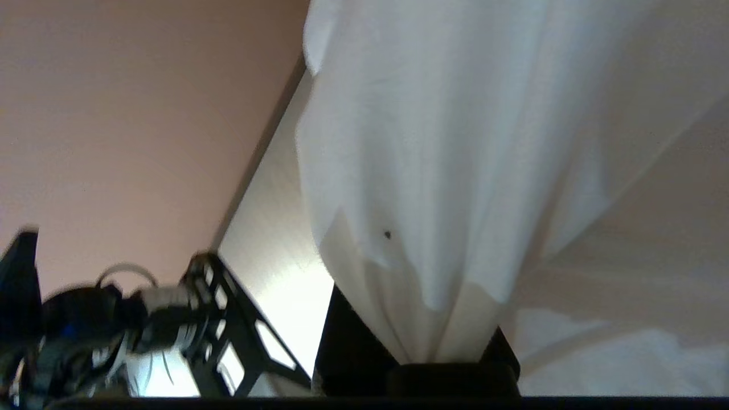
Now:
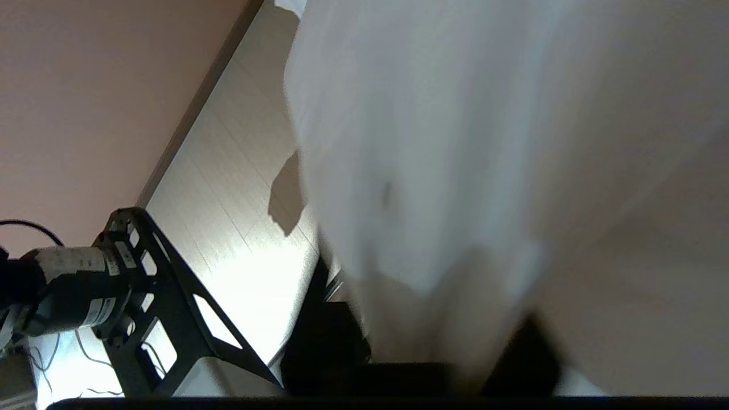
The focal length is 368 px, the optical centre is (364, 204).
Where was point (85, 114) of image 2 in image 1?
[169, 169]
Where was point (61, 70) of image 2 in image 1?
[152, 135]
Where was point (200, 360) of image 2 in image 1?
[262, 375]
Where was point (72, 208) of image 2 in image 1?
[158, 250]
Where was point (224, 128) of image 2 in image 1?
[283, 172]
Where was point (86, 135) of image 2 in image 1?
[170, 187]
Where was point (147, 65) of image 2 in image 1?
[218, 123]
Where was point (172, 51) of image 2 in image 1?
[238, 109]
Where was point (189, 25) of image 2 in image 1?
[251, 86]
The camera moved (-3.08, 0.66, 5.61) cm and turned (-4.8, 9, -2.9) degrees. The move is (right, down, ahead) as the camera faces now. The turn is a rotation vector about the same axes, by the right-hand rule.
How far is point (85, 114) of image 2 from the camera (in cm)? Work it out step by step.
Same point in image 1: (169, 169)
Lens distortion: small
Without the rotation = (169, 169) rotated by (4.8, -9, 2.9) degrees = (87, 119)
Shift in y = 119 - 114 = 5 px, too small to triangulate
Estimated depth ≈ 117.7 cm
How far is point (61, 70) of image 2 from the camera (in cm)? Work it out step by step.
Same point in image 1: (152, 135)
Lens distortion: small
Without the rotation = (152, 135) rotated by (4.8, -9, 2.9) degrees = (66, 79)
Shift in y = 79 - 70 = 9 px, too small to triangulate
Estimated depth ≈ 103.1 cm
